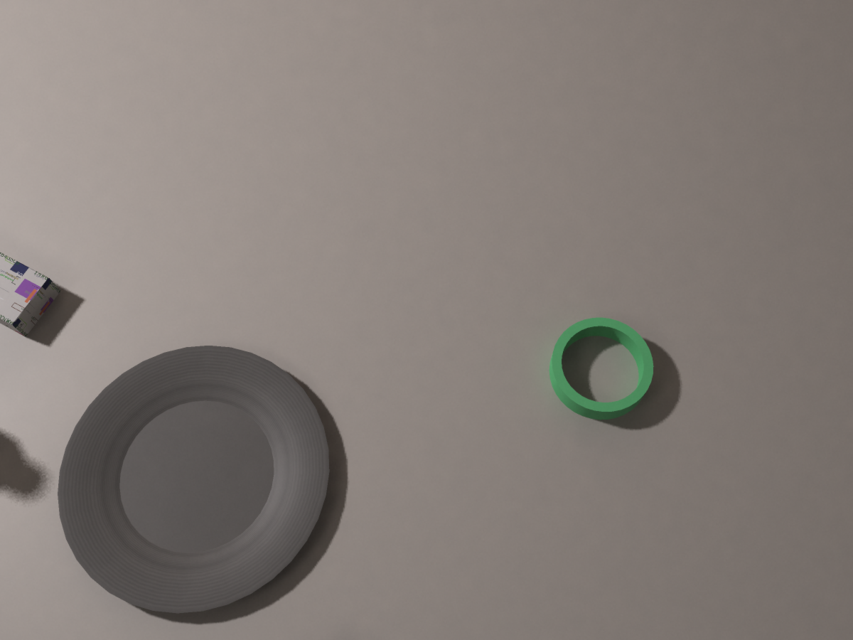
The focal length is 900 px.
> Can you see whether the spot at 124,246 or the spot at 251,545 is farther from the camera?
the spot at 124,246
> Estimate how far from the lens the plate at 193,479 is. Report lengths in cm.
82.3 cm
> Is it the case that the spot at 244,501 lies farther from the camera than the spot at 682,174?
nope
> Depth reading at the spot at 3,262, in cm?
88.8 cm
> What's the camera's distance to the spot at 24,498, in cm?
82.3 cm
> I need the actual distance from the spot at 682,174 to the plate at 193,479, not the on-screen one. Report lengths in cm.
58.0 cm
